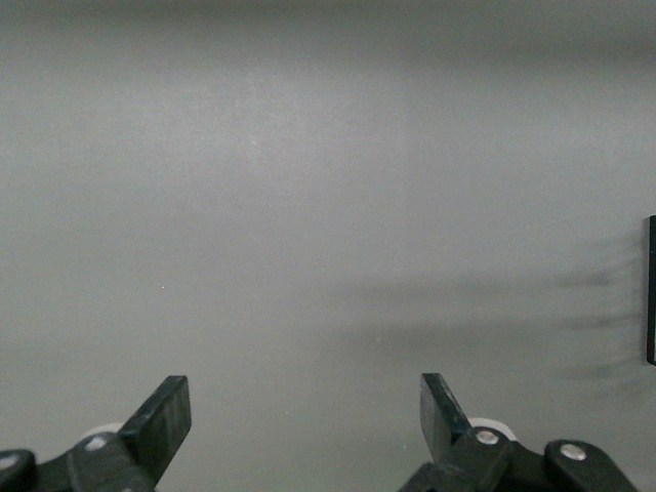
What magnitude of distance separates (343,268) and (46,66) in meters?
0.49

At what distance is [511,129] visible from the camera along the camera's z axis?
1.796 ft

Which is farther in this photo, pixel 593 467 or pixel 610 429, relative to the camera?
pixel 610 429

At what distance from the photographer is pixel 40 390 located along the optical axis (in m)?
0.61

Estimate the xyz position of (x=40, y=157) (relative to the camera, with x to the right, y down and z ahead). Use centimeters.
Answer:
(-41.1, -13.2, 55.6)

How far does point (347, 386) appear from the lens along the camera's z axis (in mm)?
603

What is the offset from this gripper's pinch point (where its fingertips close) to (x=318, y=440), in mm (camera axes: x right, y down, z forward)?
(-10, 233, 451)

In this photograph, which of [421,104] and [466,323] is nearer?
[421,104]

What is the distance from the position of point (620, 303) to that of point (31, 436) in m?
0.92

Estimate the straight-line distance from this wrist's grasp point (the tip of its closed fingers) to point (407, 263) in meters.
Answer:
0.43

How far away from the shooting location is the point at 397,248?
573 millimetres

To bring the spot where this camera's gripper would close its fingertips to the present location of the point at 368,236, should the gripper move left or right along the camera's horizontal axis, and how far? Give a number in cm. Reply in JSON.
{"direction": "right", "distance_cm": 6.4}

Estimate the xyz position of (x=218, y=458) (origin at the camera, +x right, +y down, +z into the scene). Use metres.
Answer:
(-0.177, 0.328, 0.621)

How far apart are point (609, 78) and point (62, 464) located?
0.69 m

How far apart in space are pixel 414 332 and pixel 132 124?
0.50 m

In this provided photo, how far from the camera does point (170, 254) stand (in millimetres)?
576

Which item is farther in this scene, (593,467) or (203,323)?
(203,323)

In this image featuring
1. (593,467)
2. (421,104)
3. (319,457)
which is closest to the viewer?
(593,467)

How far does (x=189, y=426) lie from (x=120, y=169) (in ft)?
1.66

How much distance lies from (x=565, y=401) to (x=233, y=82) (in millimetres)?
678

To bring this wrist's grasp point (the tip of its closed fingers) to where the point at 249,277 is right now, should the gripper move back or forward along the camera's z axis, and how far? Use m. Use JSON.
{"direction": "forward", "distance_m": 0.416}

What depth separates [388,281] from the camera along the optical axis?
579 millimetres

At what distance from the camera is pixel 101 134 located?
0.55 meters

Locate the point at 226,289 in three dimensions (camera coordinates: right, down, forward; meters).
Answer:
(-0.154, 0.057, 0.583)

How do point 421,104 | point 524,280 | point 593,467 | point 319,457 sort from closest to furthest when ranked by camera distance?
1. point 593,467
2. point 421,104
3. point 524,280
4. point 319,457

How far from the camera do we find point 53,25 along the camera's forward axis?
53.0 cm

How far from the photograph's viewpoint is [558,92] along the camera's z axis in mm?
540
